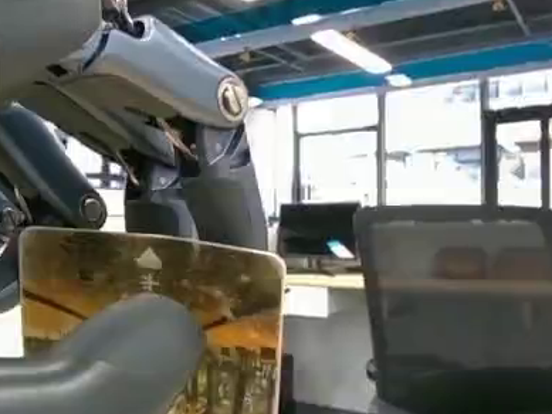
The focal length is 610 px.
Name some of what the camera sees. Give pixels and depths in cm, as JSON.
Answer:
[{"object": "office chair", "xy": [491, 360], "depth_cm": 103.6}]

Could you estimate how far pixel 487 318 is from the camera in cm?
106.3

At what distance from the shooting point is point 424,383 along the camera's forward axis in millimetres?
994

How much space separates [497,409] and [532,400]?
6.5 centimetres

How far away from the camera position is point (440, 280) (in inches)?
42.06

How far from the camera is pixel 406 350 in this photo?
100.6 cm

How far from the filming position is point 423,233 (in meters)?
1.093

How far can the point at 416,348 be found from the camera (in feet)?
3.317

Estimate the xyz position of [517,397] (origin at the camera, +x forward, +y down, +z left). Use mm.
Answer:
(1030, 312, -387)

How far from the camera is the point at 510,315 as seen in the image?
107.4 centimetres

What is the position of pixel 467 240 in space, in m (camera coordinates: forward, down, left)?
(1.108, 0.060, -0.327)

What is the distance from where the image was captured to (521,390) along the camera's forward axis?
103.4 cm
